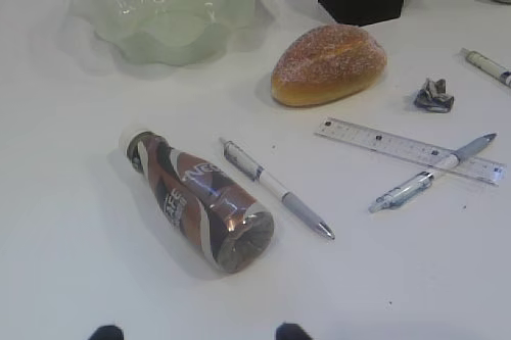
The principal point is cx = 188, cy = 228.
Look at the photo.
Q1. Camera-frame coordinates of the bread (x forward, y right, z up), in cm?
A1. (46.5, 13.4, 15.3)

